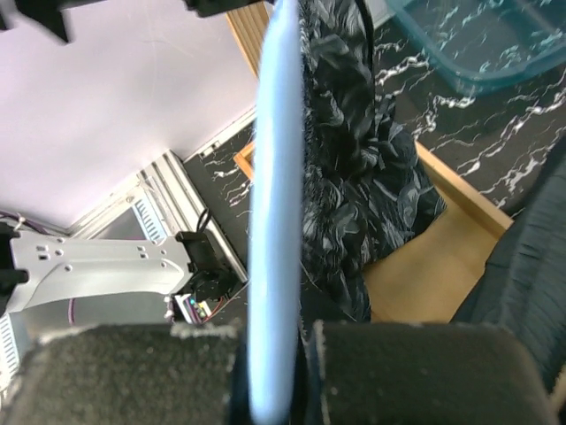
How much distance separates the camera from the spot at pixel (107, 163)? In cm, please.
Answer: Approximately 67.1 cm.
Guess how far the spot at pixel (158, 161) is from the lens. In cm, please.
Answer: Approximately 72.7 cm.
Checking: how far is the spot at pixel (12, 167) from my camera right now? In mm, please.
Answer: Approximately 575 mm.
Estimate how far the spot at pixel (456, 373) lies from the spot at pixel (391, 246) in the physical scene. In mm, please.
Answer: Approximately 515 mm.
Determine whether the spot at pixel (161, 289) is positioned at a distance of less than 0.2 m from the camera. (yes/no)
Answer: No.
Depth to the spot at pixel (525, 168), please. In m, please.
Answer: Approximately 0.530 m.
